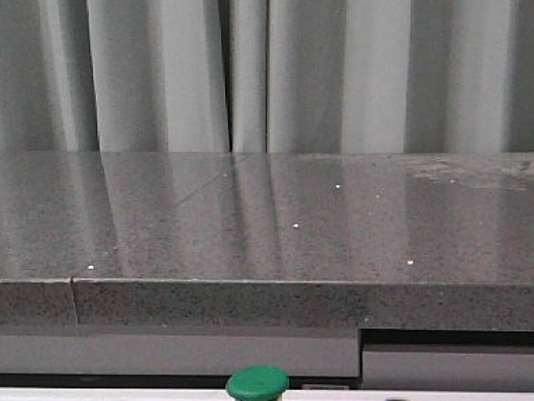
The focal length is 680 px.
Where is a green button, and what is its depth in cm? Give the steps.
Location: (256, 383)
Opposite edges: (225, 384), (287, 384)
Size in the image = 287 − 225 = 62 px
Actual size ≈ 3.8 cm
Distance = focal length × actual size ÷ size in the image = 680 × 3.8 ÷ 62 = 41.7 cm
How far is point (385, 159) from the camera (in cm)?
107.5
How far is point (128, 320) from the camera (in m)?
0.55
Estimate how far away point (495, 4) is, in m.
1.06
